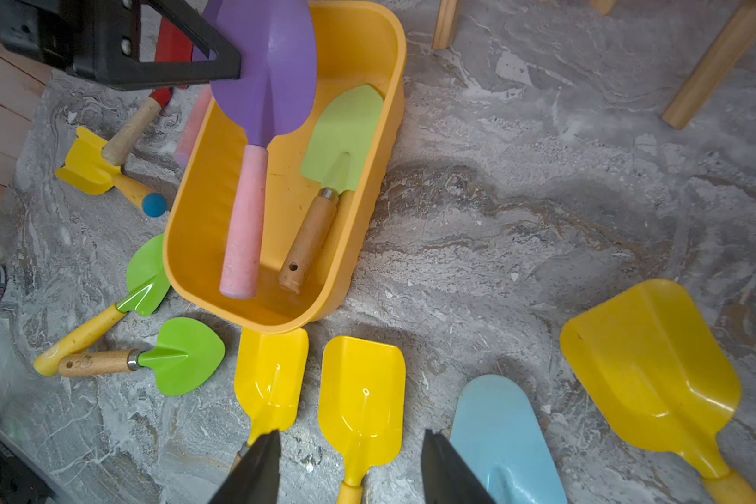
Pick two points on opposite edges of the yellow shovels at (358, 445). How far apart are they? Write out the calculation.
Physical size: about 5.7 cm
Edge pixels: (330, 444), (400, 448)
Size in the image = sqrt((400 - 330)^2 + (448 - 444)^2) = 70 px
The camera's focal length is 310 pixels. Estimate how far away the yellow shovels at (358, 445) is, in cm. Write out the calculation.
Depth = focal length * physical size / size in the image = 310 * 5.7 / 70 = 25.2 cm
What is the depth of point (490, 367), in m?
0.228
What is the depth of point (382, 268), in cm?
26.7
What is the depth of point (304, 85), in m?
0.222
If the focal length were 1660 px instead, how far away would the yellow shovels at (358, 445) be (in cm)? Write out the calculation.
Depth = focal length * physical size / size in the image = 1660 * 5.7 / 70 = 135.2 cm
